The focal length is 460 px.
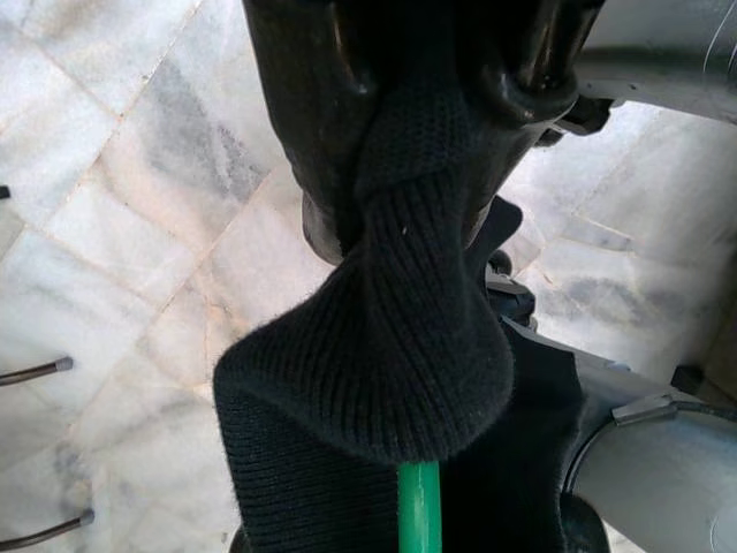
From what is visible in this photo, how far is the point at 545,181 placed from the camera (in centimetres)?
75.7

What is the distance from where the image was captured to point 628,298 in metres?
0.827

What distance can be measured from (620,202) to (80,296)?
979 mm

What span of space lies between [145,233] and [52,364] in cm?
33.0

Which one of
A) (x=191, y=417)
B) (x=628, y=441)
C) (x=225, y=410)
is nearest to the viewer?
(x=225, y=410)

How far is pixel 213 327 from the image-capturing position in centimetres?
88.3

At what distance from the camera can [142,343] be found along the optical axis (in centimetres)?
89.7

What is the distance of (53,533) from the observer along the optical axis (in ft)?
3.269

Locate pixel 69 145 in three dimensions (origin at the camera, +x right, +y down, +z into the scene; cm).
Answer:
(-50.5, -23.5, 77.9)

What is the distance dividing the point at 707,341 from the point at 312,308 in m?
1.027

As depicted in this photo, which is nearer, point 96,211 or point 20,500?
point 96,211

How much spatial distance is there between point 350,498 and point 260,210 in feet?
2.517

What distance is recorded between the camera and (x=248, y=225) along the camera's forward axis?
2.695 ft

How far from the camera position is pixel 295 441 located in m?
0.085

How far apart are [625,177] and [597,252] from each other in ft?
0.427

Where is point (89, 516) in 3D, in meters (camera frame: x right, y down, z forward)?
(-0.632, 0.528, 1.044)

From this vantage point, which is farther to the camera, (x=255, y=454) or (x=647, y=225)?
(x=647, y=225)

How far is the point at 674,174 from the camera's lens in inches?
29.35

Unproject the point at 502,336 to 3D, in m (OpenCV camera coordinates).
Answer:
(0.019, 0.007, 0.065)

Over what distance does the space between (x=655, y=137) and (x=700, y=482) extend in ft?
2.206

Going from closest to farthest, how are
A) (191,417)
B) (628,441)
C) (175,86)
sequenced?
(628,441), (175,86), (191,417)

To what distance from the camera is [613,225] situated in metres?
0.778

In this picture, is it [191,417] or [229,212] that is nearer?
[229,212]
